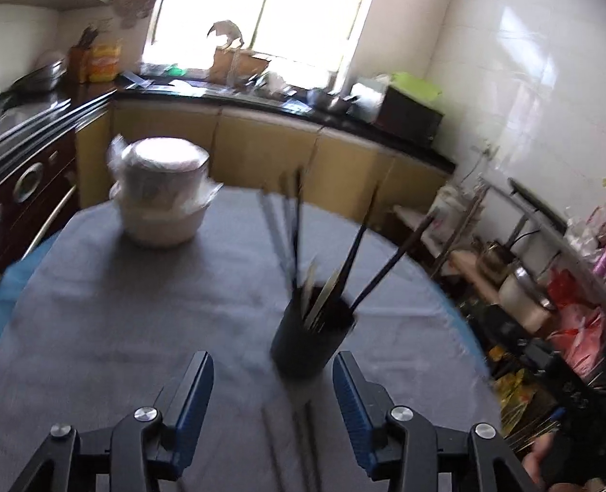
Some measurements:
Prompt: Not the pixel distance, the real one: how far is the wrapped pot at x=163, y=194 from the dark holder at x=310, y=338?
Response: roughly 29.6 centimetres

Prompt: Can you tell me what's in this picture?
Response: It shows a kitchen seen from above a gripper's dark jaws, with a cloth-covered table in front and counters, cookware and a bright window around it.

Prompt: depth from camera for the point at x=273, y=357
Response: roughly 34.9 centimetres

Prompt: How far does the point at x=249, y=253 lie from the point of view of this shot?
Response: roughly 53.0 centimetres

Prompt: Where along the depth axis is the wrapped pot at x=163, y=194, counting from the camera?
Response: roughly 40.2 centimetres

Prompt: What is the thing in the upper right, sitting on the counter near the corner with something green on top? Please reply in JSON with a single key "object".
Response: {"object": "a dark boxy item, possibly a small appliance"}

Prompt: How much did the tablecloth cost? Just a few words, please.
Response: Can't tell from the photo.

